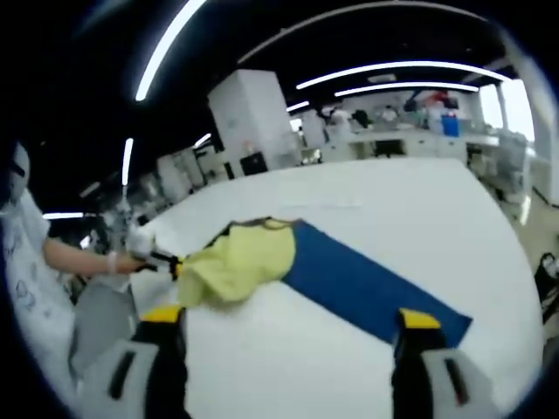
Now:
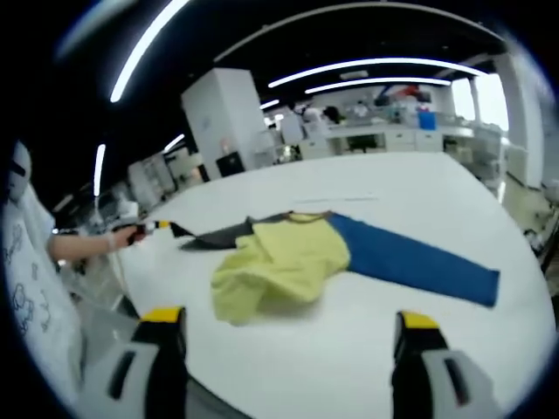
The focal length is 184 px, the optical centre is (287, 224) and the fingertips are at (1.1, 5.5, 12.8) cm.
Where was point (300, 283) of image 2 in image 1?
[227, 283]
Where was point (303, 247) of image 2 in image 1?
[255, 252]
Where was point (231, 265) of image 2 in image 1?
[190, 261]
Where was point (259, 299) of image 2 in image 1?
[200, 294]
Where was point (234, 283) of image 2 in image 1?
[185, 276]
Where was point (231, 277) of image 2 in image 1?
[184, 270]
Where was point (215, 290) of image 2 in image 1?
[175, 281]
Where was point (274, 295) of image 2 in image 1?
[211, 290]
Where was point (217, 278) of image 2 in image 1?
[177, 270]
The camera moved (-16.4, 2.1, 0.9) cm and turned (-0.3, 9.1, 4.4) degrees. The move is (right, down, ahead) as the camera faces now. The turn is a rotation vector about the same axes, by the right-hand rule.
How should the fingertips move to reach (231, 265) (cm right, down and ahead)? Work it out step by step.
Match in image 1: (190, 261)
Lens distortion: too large to triangulate
Depth ≈ 35.2 cm
Right of the camera ≈ -11.4 cm
Down from the camera ≈ 8.3 cm
Offset = (right, down, depth) − fingertips = (-11.4, 8.3, 35.2) − (1.1, 5.5, 12.8) = (-12.5, 2.8, 22.4) cm
Between the fingers? no
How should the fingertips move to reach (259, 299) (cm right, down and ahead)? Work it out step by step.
Match in image 1: (200, 294)
Lens distortion: too large to triangulate
Depth ≈ 28.7 cm
Right of the camera ≈ -4.6 cm
Down from the camera ≈ 12.6 cm
Offset = (right, down, depth) − fingertips = (-4.6, 12.6, 28.7) − (1.1, 5.5, 12.8) = (-5.7, 7.1, 15.9) cm
Between the fingers? no
